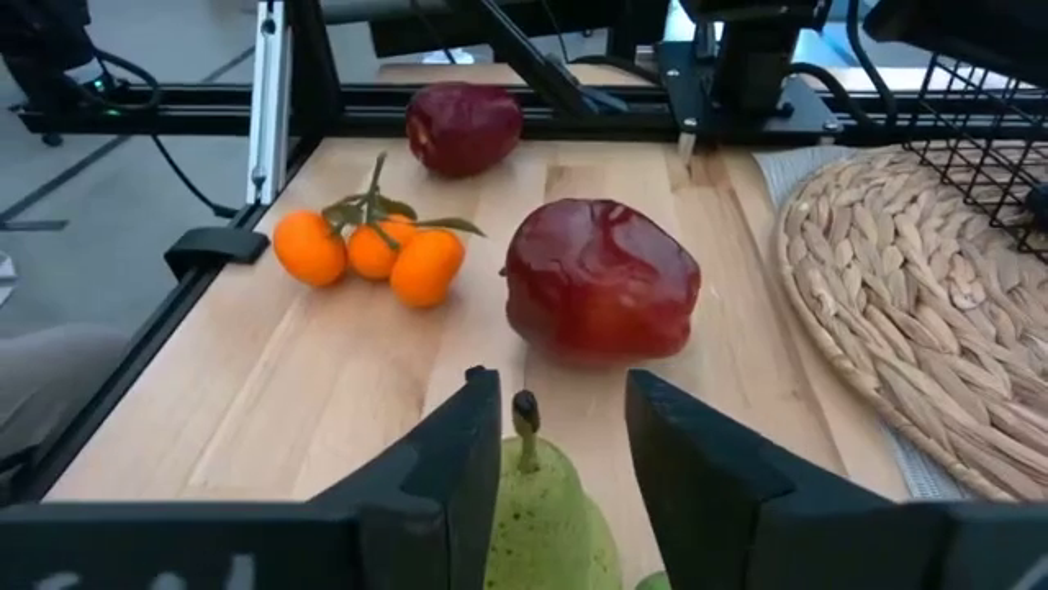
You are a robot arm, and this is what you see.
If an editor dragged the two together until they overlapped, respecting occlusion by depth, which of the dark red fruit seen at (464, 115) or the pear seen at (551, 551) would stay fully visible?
the pear
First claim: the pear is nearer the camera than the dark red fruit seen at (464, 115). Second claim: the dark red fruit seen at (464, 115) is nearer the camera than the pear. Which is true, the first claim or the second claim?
the first claim
